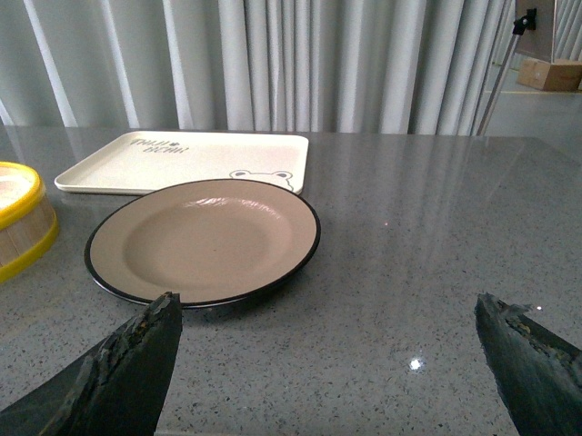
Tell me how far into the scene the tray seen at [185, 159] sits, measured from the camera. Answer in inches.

About 25.3 in

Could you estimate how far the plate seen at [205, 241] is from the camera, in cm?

About 38.5 cm

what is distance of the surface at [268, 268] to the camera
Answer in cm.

About 33.5 cm

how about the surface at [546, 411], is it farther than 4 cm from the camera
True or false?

True

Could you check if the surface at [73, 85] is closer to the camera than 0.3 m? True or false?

False

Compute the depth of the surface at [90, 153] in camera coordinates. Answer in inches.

About 26.5 in

